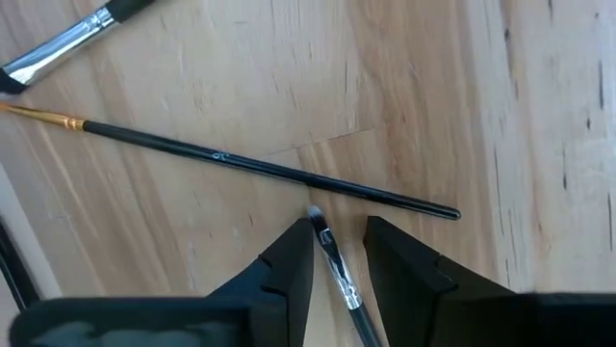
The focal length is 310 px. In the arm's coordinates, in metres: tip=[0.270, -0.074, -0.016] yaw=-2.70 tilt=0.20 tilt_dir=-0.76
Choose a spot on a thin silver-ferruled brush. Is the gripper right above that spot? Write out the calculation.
Thin silver-ferruled brush: at (336, 265)
Spot straight below the gripper: (343, 226)
Offset right in the picture ≈ -0.002 m
Offset up in the picture ≈ -0.014 m
Picture right, in the arm's axes = (cos(yaw), sin(yaw)) = (cos(-2.70), sin(-2.70)) = (-0.904, -0.427)
Picture up, in the arm's axes = (-sin(yaw), cos(yaw)) = (0.427, -0.904)
Move = offset right * picture right + offset up * picture up = -0.002 * (-0.904, -0.427) + (-0.014) * (0.427, -0.904) = (-0.004, 0.014) m
New position = tip + move = (0.270, -0.074) + (-0.004, 0.014) = (0.266, -0.060) m
Length of the move = sqrt((-0.004)^2 + 0.014^2) = 0.015 m
Lined up (within 0.02 m)? 0.015 < 0.02, so yes
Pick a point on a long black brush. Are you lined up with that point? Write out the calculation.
Long black brush: at (258, 168)
Spot straight below the gripper: (343, 226)
Offset right in the picture ≈ -0.029 m
Offset up in the picture ≈ 0.020 m
Picture right, in the arm's axes = (cos(yaw), sin(yaw)) = (cos(-2.70), sin(-2.70)) = (-0.904, -0.427)
Picture up, in the arm's axes = (-sin(yaw), cos(yaw)) = (0.427, -0.904)
Move = offset right * picture right + offset up * picture up = -0.029 * (-0.904, -0.427) + 0.020 * (0.427, -0.904) = (0.035, -0.006) m
New position = tip + move = (0.270, -0.074) + (0.035, -0.006) = (0.305, -0.080) m
Length of the move = sqrt(0.035^2 + (-0.006)^2) = 0.036 m
Lined up (within 0.02 m)? 0.036 >= 0.02, so no
